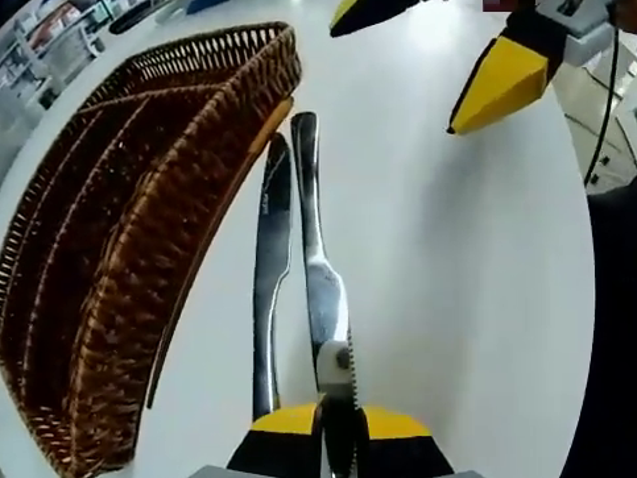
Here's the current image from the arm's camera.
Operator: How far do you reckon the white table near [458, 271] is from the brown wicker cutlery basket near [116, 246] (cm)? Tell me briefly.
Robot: Straight line: 16.9 cm.
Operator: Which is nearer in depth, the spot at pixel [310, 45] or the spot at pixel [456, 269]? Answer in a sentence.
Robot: The closer one is the spot at pixel [456, 269].
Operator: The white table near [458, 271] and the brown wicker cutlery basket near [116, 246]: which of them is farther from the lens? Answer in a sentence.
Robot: The white table is further away.
